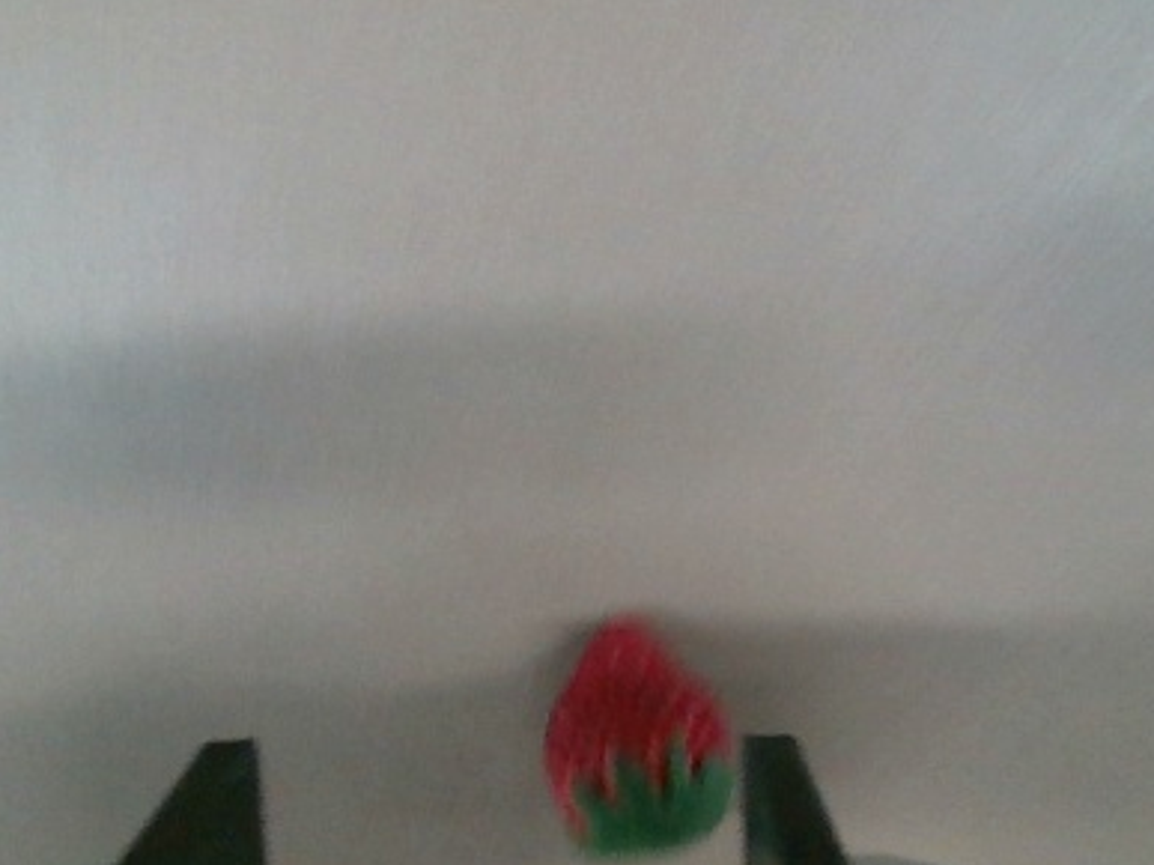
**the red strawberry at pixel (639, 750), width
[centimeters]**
Approx. 3 cm.

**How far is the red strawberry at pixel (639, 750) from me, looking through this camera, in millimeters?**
Approx. 182 mm.

